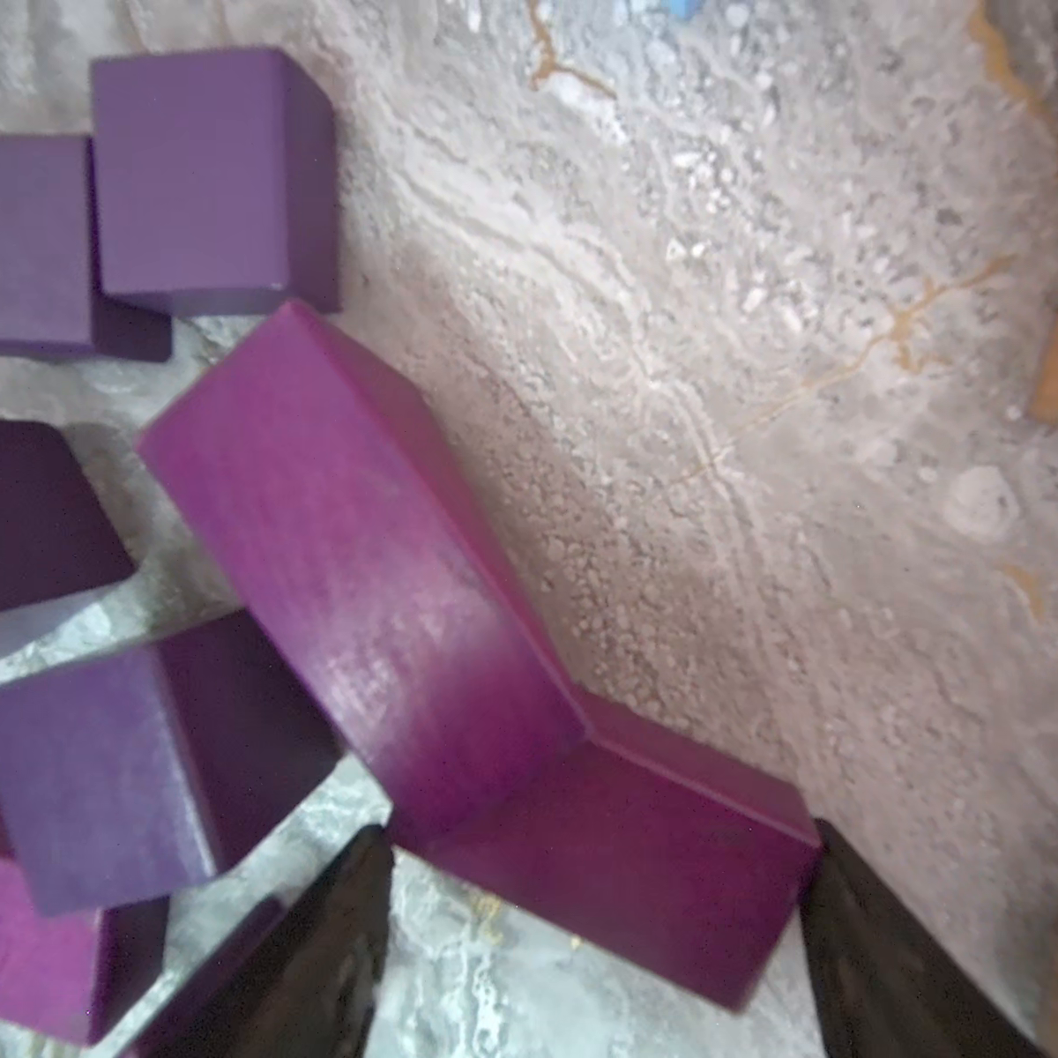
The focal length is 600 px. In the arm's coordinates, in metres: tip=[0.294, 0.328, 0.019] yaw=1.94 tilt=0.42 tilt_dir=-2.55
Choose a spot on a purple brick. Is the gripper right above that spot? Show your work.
Purple brick: at (634, 871)
Going straight down, the gripper lands at: (587, 858)
Error right in the picture ≈ 0.008 m
Error up in the picture ≈ 0.004 m
Picture right, in the arm's axes = (cos(yaw), sin(yaw)) = (cos(1.94), sin(1.94)) = (-0.361, 0.933)
Picture up, in the arm's axes = (-sin(yaw), cos(yaw)) = (-0.933, -0.361)
Move = error right × picture right + error up × picture up = 0.008 × (-0.361, 0.933) + 0.004 × (-0.933, -0.361) = (-0.007, 0.006) m
Goal = tip + move = (0.294, 0.328) + (-0.007, 0.006) = (0.287, 0.334) m
Length of the move = √((-0.007)² + 0.006²) = 0.009 m
Lined up (within 0.02 m)? 0.009 < 0.02, so yes
